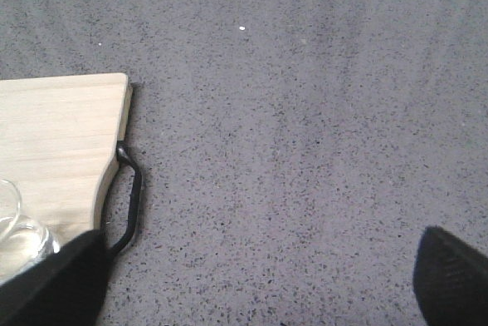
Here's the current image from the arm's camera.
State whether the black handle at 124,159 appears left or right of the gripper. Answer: Left.
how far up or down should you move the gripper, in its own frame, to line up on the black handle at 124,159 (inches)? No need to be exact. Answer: Down: 2in.
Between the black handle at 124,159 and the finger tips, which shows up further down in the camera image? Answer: The finger tips.
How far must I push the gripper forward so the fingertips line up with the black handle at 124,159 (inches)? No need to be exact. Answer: About 8in.
